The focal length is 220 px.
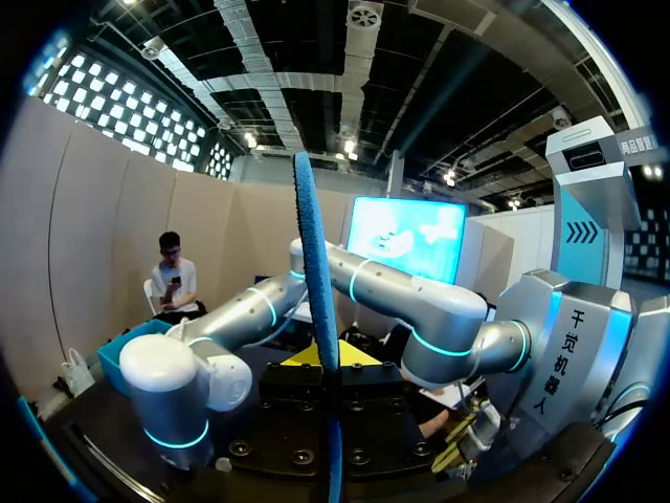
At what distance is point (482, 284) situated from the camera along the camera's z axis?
2.138 meters

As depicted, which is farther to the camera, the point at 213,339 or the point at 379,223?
the point at 379,223

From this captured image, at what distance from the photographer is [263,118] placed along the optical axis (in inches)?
203.19

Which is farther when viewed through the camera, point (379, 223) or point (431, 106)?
point (431, 106)

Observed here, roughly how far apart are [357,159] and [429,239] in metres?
5.837

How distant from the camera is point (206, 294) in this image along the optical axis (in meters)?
2.470

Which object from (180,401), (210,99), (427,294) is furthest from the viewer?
(210,99)

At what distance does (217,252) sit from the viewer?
8.284 ft

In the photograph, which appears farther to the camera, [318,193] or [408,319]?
[318,193]

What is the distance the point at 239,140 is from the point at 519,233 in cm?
773.4

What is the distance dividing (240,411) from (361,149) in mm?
6815

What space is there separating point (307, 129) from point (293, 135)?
0.435 m

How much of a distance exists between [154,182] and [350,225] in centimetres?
212.1

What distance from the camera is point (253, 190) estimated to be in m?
2.531

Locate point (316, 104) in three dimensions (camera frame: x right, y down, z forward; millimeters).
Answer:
(-401, -3667, 4429)

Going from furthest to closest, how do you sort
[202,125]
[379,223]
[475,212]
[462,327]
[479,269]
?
[475,212]
[202,125]
[479,269]
[379,223]
[462,327]

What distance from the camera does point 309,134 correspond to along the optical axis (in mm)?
5824

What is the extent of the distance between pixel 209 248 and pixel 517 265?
156.46 inches

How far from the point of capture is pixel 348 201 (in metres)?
2.324

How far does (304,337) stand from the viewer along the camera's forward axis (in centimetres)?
184.1

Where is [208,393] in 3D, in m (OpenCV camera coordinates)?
(-0.168, 0.185, 0.222)

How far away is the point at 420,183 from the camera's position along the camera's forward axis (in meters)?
6.666

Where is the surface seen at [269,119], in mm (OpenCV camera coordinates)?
(-1793, -3835, 5202)
